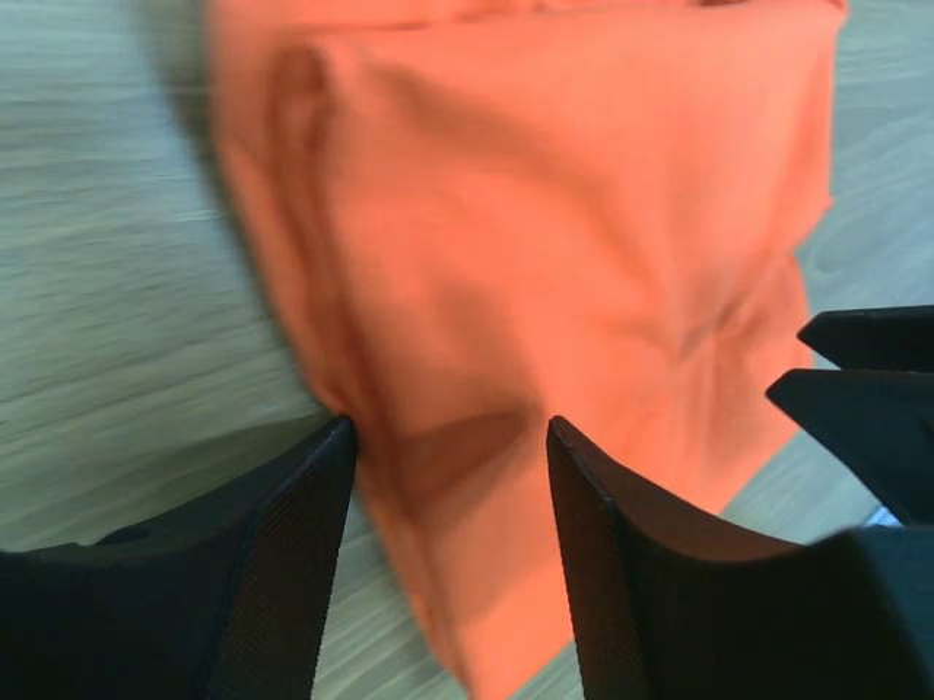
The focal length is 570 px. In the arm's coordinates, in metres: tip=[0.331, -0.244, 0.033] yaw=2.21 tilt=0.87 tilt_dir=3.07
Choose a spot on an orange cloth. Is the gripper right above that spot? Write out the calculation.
Orange cloth: at (523, 212)
Going straight down, the gripper lands at: (446, 428)
Gap right in the image ~ 0.013 m
Gap up in the image ~ 0.055 m
Image right, in the arm's axes = (cos(yaw), sin(yaw)) = (cos(2.21), sin(2.21)) = (-0.597, 0.803)
Image up, in the arm's axes = (-sin(yaw), cos(yaw)) = (-0.803, -0.597)
Move = gap right * image right + gap up * image up = 0.013 * (-0.597, 0.803) + 0.055 * (-0.803, -0.597) = (-0.052, -0.022) m
Target = tip + move = (0.331, -0.244) + (-0.052, -0.022) = (0.279, -0.266) m
Length of the move = sqrt((-0.052)**2 + (-0.022)**2) = 0.056 m
Lined up (within 0.02 m)? 0.056 >= 0.02, so no
